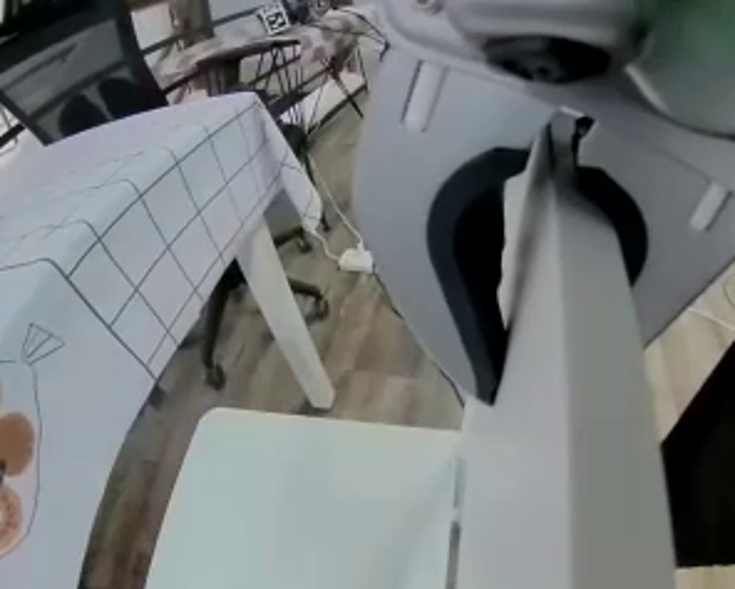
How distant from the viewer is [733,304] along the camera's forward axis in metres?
1.087

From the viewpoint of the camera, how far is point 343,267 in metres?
1.456

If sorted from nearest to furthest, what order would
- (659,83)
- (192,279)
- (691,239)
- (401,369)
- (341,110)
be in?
(659,83) → (691,239) → (192,279) → (401,369) → (341,110)

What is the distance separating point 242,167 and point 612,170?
22.87 inches

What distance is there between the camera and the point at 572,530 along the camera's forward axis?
4.6 cm

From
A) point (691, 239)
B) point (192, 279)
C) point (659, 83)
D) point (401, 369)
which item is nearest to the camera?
point (659, 83)

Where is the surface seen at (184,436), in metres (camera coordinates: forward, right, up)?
(1.107, -0.567, -0.381)

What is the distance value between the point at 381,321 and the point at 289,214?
76.5cm

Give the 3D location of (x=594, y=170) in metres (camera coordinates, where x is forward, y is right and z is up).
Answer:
(0.072, 0.045, 0.030)

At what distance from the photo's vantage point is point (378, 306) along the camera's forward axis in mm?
1294

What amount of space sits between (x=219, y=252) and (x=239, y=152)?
14.0cm

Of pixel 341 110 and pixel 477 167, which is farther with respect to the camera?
pixel 341 110

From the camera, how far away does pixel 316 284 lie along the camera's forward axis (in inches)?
56.29

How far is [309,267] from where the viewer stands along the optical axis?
1.513 meters

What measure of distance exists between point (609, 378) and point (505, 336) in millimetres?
49

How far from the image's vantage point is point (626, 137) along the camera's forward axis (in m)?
0.065

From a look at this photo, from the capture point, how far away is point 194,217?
50.3 centimetres

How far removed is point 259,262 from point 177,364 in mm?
816

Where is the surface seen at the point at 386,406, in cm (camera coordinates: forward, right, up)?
(101.6, 4.1, -30.0)

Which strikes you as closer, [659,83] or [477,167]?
[659,83]

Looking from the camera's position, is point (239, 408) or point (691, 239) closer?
point (691, 239)

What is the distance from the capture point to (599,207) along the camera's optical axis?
103mm

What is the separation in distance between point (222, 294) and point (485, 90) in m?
1.308
